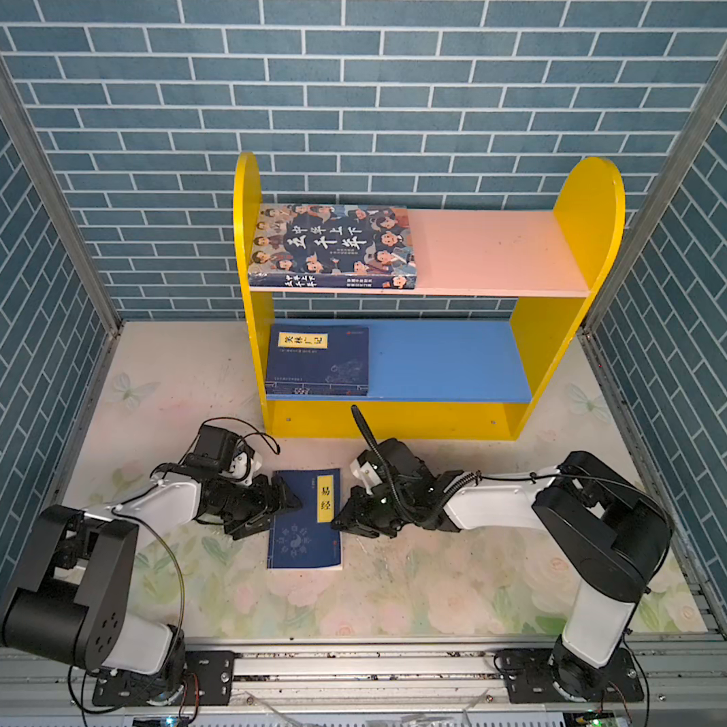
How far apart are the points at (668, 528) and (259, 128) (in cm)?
87.0
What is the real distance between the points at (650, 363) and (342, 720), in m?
0.90
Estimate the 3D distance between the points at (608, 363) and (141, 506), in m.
1.12
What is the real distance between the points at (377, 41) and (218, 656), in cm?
100.1
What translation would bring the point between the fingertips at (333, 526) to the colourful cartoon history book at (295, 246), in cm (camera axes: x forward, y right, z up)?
-15.9, -5.6, 46.3
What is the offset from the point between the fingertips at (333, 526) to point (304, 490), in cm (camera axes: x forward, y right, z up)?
6.0, -5.6, 5.0
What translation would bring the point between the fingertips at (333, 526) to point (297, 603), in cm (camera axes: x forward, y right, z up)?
-7.0, -6.1, -10.4
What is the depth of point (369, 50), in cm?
82.3
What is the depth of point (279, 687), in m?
0.75
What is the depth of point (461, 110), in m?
0.90
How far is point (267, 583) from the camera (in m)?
0.85
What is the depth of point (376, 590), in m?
0.84
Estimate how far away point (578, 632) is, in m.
0.62
